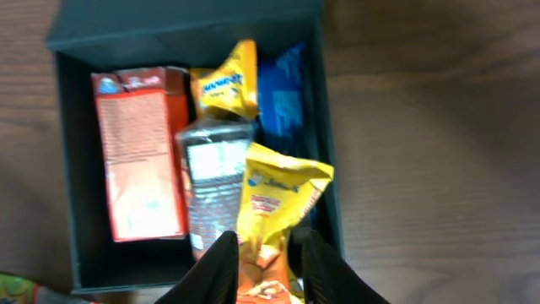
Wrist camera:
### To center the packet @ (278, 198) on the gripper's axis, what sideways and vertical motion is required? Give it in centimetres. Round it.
right 1 cm; down 3 cm

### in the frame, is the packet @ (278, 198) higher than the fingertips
yes

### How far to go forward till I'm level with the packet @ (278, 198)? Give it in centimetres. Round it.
8 cm

